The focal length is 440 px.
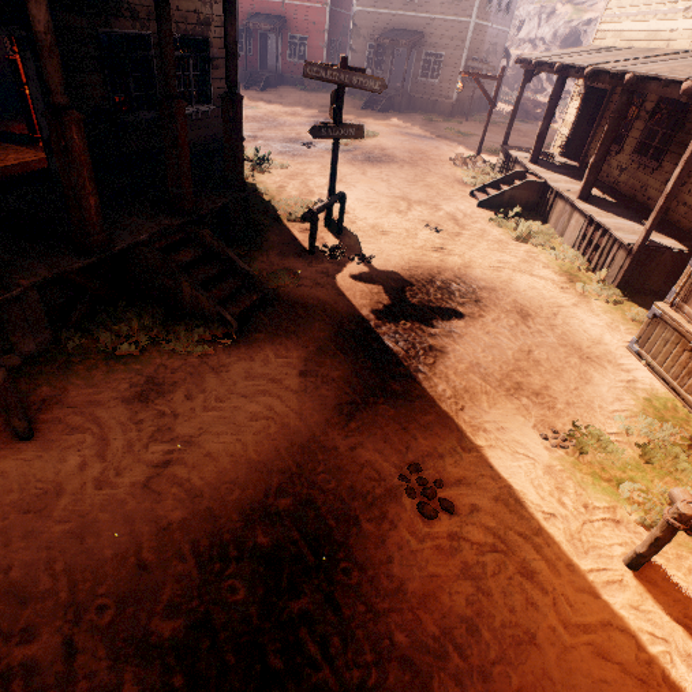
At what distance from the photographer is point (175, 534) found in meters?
3.82

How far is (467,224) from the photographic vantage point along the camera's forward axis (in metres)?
12.1

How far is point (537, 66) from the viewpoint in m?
14.2

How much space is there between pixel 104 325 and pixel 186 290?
126cm

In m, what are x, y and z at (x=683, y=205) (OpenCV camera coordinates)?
(7.71, -3.18, 10.52)

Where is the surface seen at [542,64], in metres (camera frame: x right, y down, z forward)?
(6.04, -8.64, 14.23)

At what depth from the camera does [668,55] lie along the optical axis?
10.8 m

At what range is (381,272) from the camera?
8975 millimetres

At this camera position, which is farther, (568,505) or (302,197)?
(302,197)

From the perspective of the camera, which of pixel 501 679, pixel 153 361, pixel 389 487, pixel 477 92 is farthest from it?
pixel 477 92

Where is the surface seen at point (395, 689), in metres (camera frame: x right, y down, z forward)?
(0.36, 2.52, 3.09)

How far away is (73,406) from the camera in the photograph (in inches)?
195

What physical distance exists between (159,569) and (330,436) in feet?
7.33

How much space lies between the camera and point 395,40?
28975mm

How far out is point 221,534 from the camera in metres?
3.89

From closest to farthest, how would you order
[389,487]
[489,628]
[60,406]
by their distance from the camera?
[489,628] < [389,487] < [60,406]

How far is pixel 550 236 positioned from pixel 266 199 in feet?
24.8

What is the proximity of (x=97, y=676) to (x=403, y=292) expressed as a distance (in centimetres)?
700

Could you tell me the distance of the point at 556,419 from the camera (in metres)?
5.84

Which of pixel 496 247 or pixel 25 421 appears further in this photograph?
pixel 496 247

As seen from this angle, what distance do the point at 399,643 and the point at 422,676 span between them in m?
0.26

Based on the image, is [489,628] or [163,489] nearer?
[489,628]

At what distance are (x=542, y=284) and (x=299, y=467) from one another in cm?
712
